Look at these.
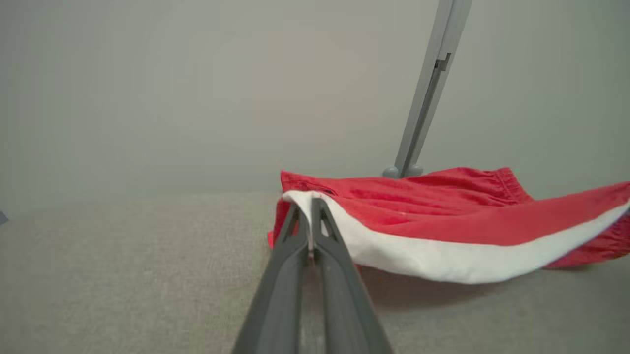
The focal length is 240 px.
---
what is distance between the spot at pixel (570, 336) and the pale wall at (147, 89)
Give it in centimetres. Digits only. 57.3
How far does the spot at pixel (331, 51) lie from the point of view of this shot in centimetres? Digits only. 40.3
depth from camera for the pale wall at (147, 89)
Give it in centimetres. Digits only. 39.4
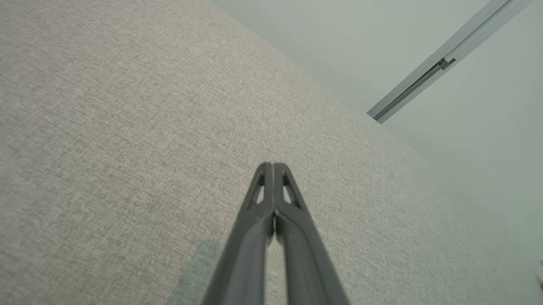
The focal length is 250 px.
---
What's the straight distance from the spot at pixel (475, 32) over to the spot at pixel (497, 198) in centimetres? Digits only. 56.6
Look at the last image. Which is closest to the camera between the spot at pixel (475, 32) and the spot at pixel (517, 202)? spot at pixel (475, 32)
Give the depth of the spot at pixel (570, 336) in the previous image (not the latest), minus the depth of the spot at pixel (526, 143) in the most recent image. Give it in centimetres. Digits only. -48.2
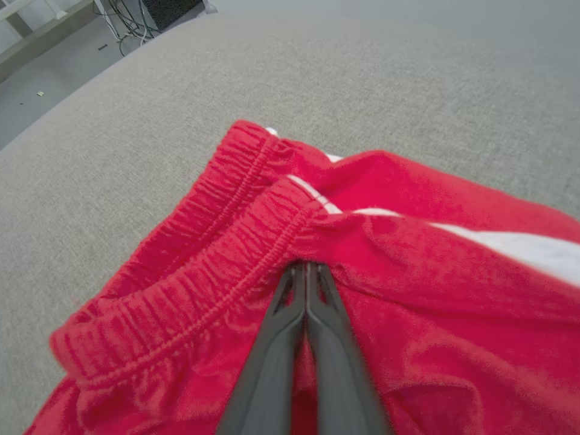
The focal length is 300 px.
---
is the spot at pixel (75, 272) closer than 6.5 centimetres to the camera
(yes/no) No.
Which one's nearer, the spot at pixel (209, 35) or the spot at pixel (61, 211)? spot at pixel (61, 211)
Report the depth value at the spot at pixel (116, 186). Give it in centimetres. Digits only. 19.1
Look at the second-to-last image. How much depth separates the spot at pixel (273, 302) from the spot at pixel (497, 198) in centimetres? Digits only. 63.7
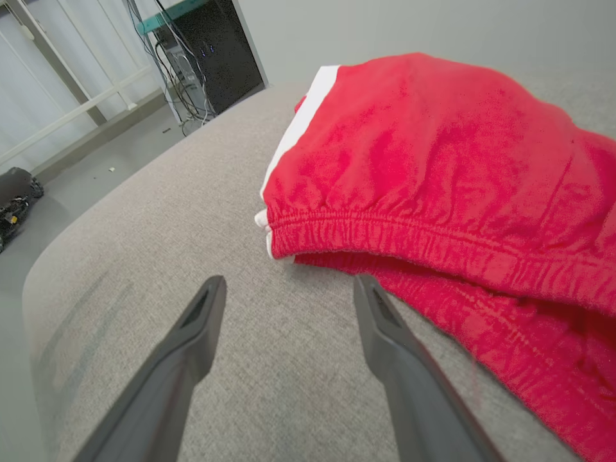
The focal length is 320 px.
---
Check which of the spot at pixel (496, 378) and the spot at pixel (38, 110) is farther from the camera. spot at pixel (38, 110)
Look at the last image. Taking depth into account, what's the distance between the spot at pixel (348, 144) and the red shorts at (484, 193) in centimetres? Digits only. 6.5
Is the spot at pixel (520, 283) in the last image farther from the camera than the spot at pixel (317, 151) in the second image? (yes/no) No.
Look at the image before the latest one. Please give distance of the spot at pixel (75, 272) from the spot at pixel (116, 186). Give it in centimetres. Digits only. 5.8
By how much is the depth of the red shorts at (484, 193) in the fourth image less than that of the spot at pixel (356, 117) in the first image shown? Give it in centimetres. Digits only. 36.7
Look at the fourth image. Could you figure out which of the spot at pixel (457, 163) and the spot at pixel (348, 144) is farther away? spot at pixel (348, 144)
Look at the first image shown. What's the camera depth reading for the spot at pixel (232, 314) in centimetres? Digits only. 16.4
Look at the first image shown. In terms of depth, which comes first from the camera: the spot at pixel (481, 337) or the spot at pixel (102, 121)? spot at pixel (481, 337)
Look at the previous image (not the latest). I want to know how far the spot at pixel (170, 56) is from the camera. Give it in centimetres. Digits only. 31.5
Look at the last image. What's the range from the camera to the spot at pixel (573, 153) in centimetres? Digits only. 10.9
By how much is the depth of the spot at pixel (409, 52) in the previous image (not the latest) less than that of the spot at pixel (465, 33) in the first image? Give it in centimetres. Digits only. 21.3
